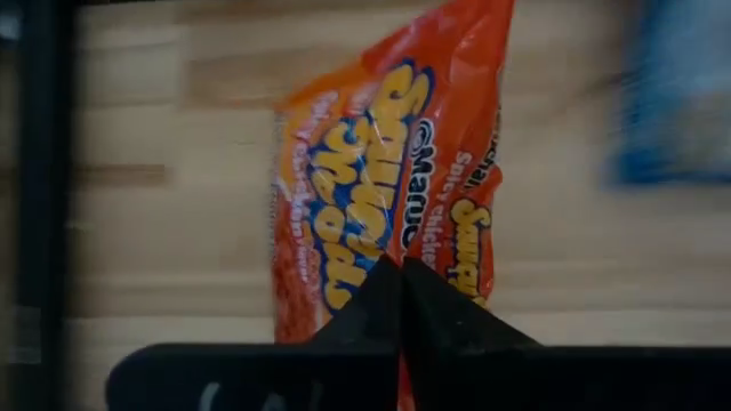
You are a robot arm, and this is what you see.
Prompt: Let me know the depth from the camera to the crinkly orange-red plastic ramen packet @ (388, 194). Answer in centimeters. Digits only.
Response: 10.7

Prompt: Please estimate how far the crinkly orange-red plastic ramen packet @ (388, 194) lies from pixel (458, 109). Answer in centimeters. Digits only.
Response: 3.2

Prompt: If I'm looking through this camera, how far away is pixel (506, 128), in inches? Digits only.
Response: 7.3

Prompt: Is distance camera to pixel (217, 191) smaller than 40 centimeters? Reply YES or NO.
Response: YES.

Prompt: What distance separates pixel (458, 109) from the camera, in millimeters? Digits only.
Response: 107

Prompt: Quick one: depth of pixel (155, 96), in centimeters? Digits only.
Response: 19.9

